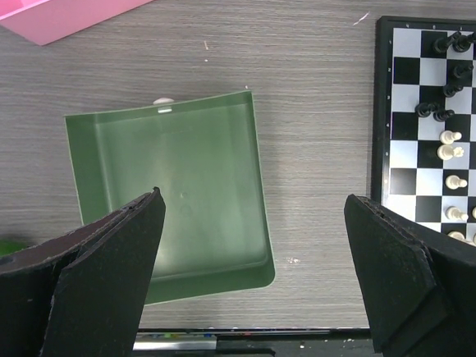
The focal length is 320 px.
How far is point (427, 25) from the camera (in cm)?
36.8
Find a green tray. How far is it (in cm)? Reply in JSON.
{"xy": [194, 149], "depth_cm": 37.3}
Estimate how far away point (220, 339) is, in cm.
38.0
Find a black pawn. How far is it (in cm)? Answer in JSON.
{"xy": [441, 44], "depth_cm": 36.1}
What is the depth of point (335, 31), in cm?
37.9
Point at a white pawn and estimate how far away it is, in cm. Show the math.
Location: (447, 137)
Edges: (439, 137), (460, 137)
Size in pixels = 460 - 439 = 21 px
Actual size: about 2.2 cm
Distance = focal length * actual size / size in pixels = 320 * 2.2 / 21 = 33.5 cm
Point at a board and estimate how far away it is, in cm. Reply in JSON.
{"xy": [409, 172], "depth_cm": 37.1}
